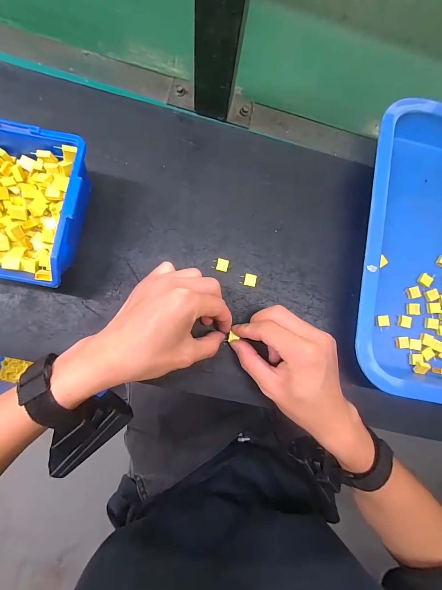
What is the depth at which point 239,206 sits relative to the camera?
319 mm

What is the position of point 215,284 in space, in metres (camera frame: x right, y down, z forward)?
(-0.005, -0.010, 0.269)

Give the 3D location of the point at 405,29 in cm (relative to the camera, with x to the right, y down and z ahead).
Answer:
(25.0, -36.0, 36.5)

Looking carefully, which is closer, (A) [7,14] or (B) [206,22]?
(B) [206,22]

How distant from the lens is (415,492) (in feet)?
0.928

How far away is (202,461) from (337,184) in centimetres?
44.1

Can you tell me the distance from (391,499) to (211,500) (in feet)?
0.771

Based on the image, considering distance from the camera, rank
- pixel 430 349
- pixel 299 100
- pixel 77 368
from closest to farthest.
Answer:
pixel 77 368 < pixel 430 349 < pixel 299 100

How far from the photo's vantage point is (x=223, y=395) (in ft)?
0.976

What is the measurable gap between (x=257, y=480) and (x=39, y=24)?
0.700 m

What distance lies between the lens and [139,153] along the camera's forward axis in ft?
1.024

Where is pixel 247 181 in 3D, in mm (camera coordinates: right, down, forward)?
(31, -136, 322)

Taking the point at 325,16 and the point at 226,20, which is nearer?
the point at 226,20

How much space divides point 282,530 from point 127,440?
0.797ft

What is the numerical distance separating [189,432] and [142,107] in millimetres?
448

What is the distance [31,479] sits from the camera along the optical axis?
2.993 feet

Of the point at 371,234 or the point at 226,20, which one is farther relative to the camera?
the point at 371,234

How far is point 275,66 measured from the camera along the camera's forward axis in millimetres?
366

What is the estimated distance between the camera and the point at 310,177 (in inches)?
13.02

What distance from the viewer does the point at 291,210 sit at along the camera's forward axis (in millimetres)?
327

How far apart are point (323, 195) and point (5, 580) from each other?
132.8 centimetres

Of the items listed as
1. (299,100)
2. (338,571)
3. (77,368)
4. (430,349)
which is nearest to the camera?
(77,368)

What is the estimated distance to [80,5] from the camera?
34.8 cm
